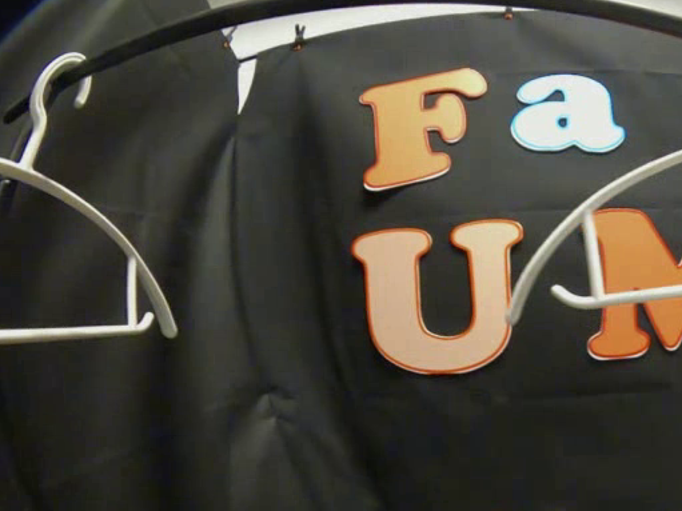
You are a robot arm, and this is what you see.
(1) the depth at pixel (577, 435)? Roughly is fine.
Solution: 592mm
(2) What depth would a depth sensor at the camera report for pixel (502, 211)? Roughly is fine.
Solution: 733mm
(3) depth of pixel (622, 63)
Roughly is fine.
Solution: 703mm
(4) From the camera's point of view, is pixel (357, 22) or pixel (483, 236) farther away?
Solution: pixel (357, 22)
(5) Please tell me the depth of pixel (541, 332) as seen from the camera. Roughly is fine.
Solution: 651mm
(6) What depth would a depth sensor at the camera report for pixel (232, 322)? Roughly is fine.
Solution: 825mm
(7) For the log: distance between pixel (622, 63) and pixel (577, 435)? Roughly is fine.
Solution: 893mm
